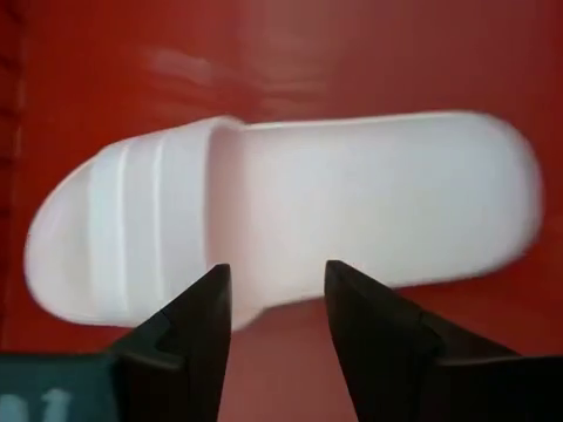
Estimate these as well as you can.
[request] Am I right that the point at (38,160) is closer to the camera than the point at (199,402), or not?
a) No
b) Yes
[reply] a) No
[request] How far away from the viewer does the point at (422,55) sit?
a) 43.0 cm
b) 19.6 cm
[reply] b) 19.6 cm
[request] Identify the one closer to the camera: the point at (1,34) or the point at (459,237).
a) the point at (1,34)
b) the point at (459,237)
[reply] b) the point at (459,237)
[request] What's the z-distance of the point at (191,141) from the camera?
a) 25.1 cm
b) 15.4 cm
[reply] b) 15.4 cm
